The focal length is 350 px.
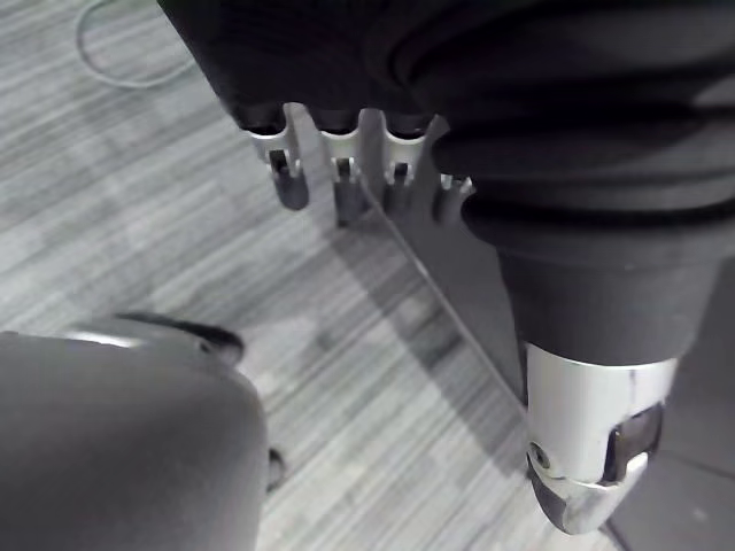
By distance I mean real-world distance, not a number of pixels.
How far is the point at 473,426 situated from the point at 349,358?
0.302 meters

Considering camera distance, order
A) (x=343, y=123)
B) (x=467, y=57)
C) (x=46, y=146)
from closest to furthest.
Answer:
(x=467, y=57) → (x=343, y=123) → (x=46, y=146)

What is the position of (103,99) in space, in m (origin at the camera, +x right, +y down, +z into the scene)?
(-0.432, -0.296, 0.547)

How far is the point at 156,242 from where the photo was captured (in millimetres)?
546

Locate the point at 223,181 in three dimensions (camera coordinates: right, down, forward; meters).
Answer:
(-0.262, -0.178, 0.588)

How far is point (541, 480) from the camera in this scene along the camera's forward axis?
0.353ft

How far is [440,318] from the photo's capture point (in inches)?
28.14

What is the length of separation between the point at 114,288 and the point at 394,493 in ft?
1.892

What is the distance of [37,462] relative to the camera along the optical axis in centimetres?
13.0

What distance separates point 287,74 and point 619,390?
0.100m

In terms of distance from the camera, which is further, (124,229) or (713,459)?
(124,229)

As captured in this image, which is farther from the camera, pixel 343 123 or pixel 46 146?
pixel 46 146

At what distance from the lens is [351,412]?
628mm

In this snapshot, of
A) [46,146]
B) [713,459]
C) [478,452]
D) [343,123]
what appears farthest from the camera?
[478,452]

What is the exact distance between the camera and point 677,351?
0.067m

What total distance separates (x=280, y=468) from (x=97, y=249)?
44.2 centimetres

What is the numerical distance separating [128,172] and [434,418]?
2.226 ft

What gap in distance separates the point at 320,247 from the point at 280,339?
17.8cm

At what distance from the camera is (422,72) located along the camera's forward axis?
2.26 inches

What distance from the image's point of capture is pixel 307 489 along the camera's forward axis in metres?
0.587

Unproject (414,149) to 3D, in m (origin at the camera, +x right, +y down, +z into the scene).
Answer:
(0.015, -0.057, 0.143)

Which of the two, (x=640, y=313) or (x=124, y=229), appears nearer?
(x=640, y=313)

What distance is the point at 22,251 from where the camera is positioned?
1.608ft
